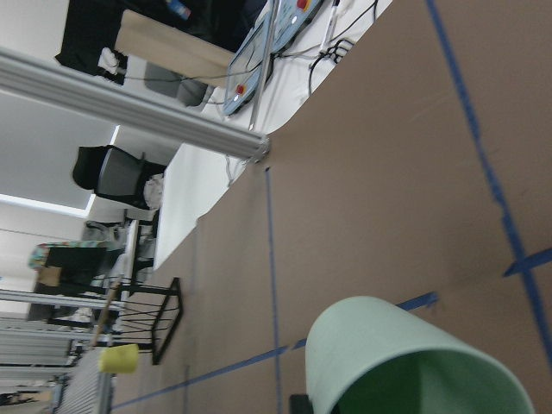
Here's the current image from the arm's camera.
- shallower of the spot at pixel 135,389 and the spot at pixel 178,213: The spot at pixel 135,389
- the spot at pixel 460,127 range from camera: 41 cm
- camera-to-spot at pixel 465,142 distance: 40 cm
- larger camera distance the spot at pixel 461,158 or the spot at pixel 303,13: The spot at pixel 303,13
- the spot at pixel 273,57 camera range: 104 cm
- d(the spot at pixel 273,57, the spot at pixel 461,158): 75 cm
